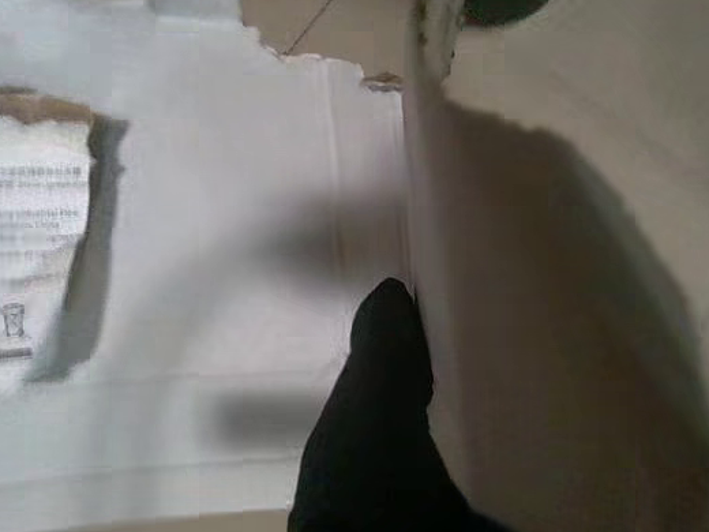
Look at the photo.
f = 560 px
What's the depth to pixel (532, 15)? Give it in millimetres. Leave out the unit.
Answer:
562
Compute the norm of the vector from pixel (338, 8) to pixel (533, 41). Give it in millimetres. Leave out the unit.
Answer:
208
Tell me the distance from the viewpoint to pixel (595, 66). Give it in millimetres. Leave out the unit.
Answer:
554
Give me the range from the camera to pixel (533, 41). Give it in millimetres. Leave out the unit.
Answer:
565
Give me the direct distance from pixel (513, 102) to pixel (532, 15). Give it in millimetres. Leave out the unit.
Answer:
96
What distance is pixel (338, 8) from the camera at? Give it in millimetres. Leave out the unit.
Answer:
585
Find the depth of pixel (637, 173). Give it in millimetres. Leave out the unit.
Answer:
533
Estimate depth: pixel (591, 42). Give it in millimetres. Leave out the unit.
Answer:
556
